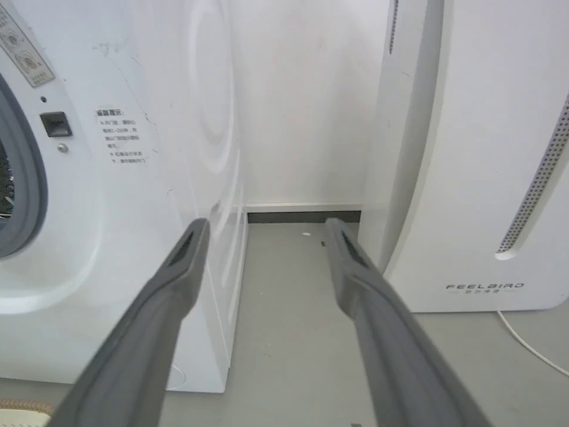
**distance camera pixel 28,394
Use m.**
It's about 0.482 m away.

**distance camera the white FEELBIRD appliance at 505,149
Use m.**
It's about 0.400 m away.

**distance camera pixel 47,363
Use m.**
It's about 0.439 m away.

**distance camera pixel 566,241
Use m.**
It's about 0.502 m away.

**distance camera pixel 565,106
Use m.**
It's about 0.369 m away.

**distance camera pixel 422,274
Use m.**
It's about 0.554 m away.

